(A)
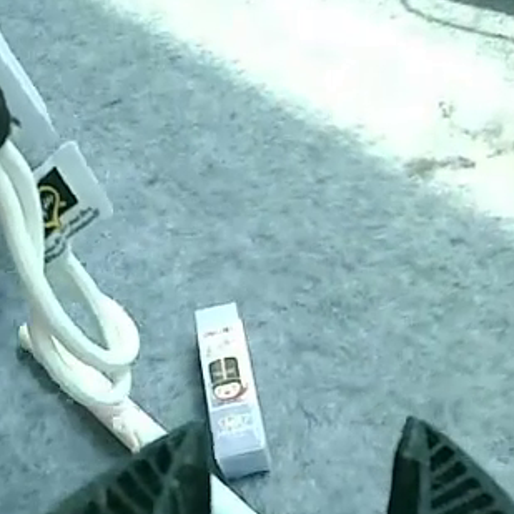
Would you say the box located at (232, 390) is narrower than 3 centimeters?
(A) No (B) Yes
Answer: (B)
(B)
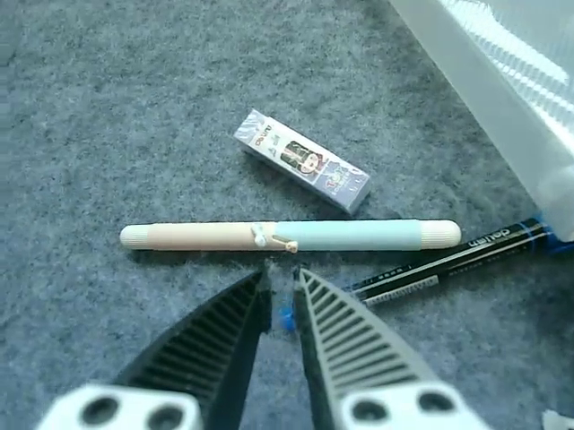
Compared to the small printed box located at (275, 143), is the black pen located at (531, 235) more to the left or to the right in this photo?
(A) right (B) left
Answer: (A)
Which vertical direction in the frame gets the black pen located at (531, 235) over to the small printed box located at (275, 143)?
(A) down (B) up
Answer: (B)
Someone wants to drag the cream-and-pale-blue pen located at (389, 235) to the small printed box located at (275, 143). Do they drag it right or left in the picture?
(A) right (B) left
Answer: (B)
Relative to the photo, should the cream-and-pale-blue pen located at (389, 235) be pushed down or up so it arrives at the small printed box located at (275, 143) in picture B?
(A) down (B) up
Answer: (B)
